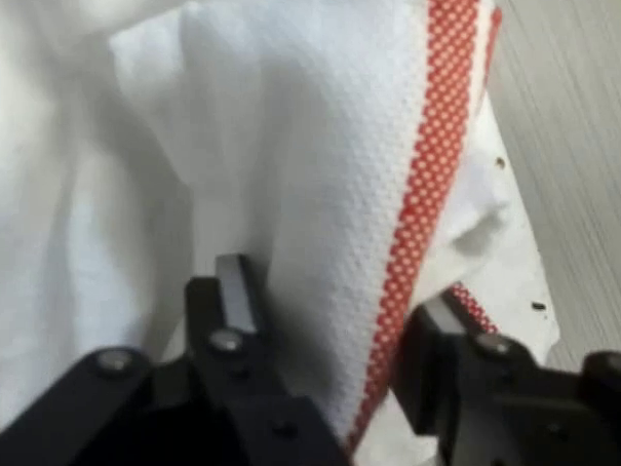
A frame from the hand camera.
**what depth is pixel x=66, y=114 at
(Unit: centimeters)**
Somewhere near 16.6 cm.

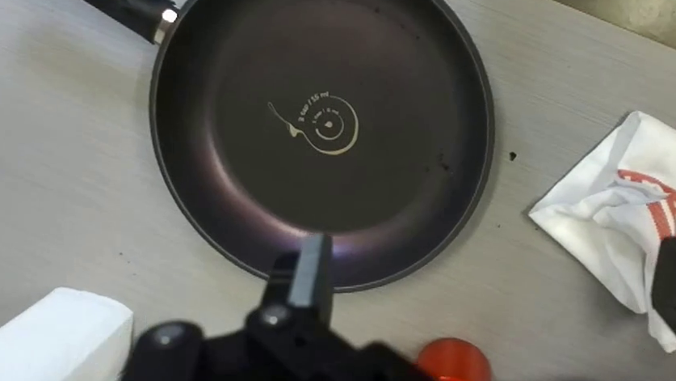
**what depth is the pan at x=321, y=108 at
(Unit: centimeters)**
Somewhere near 57.8 cm.

